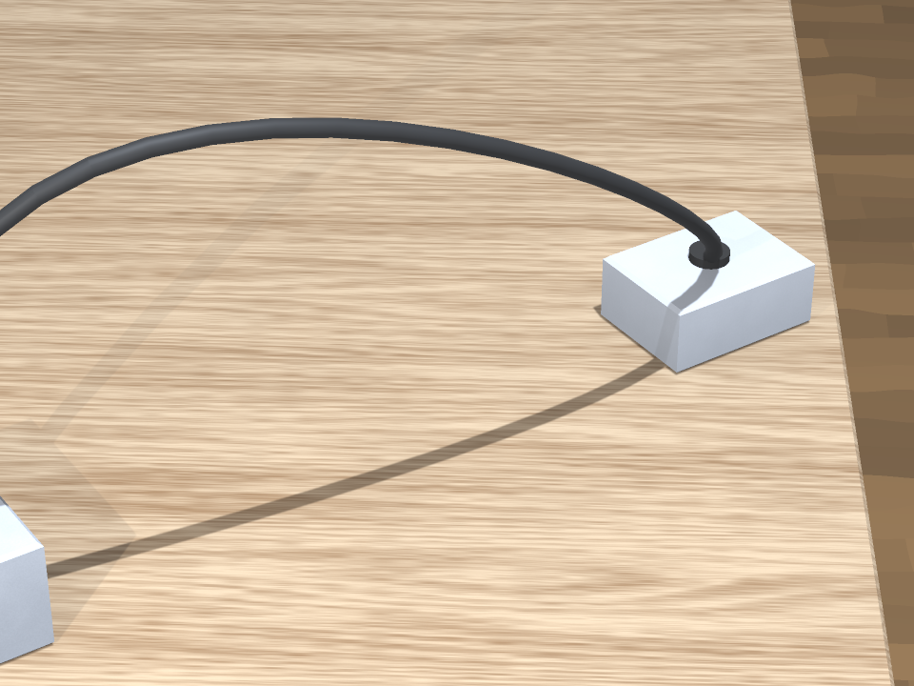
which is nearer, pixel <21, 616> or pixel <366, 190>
pixel <21, 616>

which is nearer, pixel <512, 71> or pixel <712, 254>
pixel <712, 254>

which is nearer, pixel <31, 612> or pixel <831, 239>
pixel <31, 612>

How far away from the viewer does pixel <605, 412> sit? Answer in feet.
Pixel <605, 412> sits about 4.2 ft away.

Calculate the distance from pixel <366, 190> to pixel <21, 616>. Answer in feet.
They're about 1.4 ft apart.

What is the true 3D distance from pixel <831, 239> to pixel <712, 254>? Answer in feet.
approx 5.1 ft

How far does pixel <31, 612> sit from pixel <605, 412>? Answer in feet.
I get 1.0 ft.

